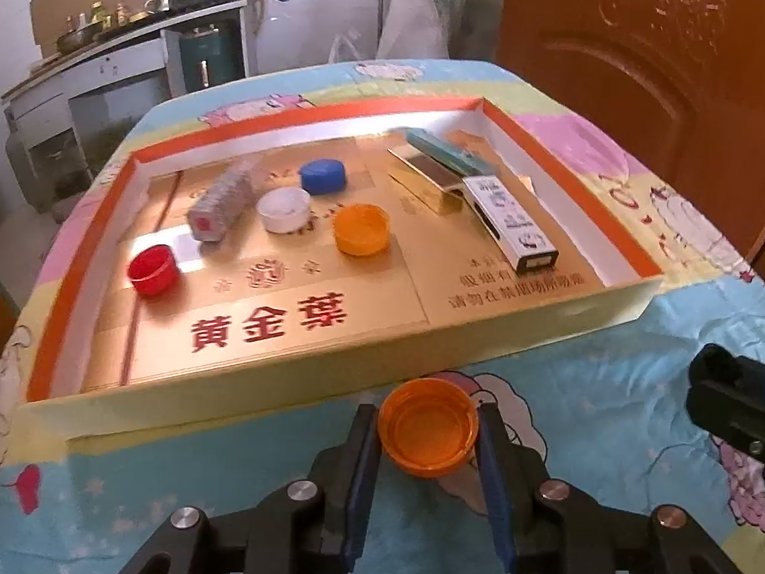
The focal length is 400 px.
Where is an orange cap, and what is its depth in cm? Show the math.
Location: (428, 425)
Edge pixels: (428, 378), (428, 477)
Size in pixels = 477 − 378 = 99 px
Physical size ≈ 3.0 cm
Distance from the camera = focal length × physical size ÷ size in pixels = 400 × 3.0 ÷ 99 = 12.1 cm
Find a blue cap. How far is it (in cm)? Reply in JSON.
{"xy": [321, 176], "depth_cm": 22.9}
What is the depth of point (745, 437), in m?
0.097
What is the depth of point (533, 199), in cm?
25.0
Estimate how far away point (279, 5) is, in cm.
131.1
